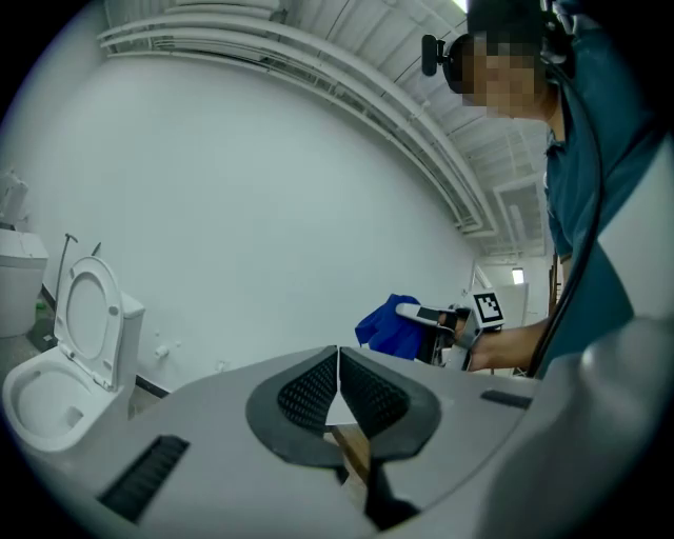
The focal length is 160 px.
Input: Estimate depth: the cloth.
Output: 267 mm
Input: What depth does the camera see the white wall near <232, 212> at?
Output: 792 mm
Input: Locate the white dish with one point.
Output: The camera can't see the white dish from here.
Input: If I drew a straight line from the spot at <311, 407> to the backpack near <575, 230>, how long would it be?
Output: I can't find the backpack in this picture.
